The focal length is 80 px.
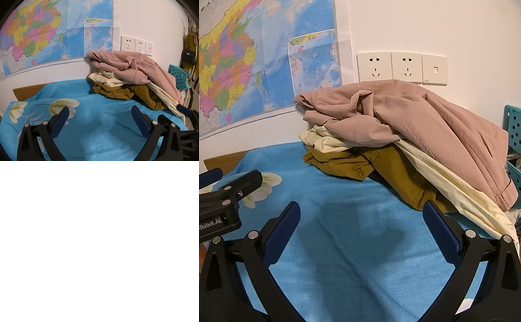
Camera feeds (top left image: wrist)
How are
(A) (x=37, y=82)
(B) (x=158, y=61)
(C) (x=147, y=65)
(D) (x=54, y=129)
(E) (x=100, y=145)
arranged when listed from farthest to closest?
(B) (x=158, y=61) → (A) (x=37, y=82) → (C) (x=147, y=65) → (E) (x=100, y=145) → (D) (x=54, y=129)

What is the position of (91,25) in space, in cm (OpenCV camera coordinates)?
(-3.6, -26.1, 25.7)

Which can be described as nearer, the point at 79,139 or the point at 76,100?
the point at 79,139

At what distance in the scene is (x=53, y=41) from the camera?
0.26 meters

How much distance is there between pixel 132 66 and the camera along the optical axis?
0.27 metres

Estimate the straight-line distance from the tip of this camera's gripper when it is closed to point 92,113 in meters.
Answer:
0.14

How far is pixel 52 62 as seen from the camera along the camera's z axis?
31.5 cm

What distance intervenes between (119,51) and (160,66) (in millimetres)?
450

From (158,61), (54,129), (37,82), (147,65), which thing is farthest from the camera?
(158,61)

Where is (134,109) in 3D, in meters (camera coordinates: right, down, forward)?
(0.049, 0.034, 0.094)

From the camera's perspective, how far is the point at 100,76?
30.8cm

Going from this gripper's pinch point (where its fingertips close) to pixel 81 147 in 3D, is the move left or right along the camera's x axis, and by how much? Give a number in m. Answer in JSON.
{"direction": "left", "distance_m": 0.049}

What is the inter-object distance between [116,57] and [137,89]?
153mm

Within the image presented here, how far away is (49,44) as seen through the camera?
0.26 meters

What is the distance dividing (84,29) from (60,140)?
0.42 meters

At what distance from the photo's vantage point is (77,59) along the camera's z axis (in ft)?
1.11

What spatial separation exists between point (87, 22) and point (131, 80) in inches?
11.97

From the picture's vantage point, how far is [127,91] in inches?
11.91

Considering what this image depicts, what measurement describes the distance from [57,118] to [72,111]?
0.666ft

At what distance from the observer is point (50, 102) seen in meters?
0.28

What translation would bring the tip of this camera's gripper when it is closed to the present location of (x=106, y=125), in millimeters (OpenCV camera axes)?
(21, 92, 84)

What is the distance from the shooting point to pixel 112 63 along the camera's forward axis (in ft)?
0.87

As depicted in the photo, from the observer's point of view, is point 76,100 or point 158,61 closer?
point 76,100

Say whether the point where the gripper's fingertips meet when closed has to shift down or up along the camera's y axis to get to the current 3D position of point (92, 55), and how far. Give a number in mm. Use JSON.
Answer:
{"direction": "up", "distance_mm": 153}

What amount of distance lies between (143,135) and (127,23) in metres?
0.43

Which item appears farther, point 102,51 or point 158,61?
point 158,61

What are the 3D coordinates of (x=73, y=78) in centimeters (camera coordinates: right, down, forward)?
(-13.6, -3.8, 38.3)
